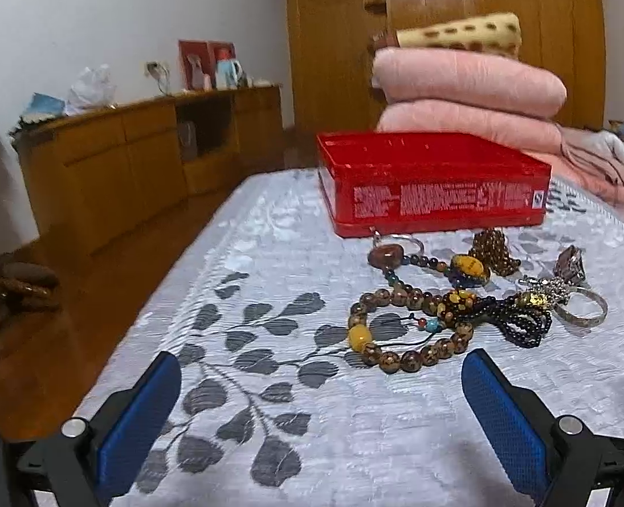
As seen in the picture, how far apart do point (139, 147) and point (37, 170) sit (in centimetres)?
54.2

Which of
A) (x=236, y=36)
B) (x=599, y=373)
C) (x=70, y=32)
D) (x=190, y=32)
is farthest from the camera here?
(x=236, y=36)

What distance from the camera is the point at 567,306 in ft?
0.68

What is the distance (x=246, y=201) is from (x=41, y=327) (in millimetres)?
1149

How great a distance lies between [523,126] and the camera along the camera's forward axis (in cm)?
91.8

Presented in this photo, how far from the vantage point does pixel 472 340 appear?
0.19 meters

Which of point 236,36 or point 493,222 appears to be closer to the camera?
point 493,222

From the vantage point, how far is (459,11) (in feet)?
8.26

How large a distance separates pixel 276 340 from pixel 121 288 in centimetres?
124.6

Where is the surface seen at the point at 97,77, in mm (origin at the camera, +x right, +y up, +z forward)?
(-1041, 847, 1303)

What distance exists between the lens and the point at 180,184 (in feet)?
6.12

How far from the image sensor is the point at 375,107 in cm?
368.4

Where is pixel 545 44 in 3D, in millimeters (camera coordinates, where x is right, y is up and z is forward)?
(2218, 2004, 2348)

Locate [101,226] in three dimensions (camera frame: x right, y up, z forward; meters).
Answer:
(-0.963, 0.122, 1.390)

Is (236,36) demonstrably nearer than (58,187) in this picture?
No

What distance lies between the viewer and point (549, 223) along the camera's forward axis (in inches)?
13.21

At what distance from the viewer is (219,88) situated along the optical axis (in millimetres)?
2161

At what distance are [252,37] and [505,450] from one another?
147.50 inches

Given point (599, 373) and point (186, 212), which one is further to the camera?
point (186, 212)

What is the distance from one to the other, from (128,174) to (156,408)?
5.558 feet

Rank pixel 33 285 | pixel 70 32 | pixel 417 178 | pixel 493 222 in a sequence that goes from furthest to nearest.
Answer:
pixel 70 32 → pixel 33 285 → pixel 493 222 → pixel 417 178

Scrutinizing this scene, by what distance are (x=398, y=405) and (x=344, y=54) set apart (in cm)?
412.2

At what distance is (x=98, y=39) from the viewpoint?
4.921 feet
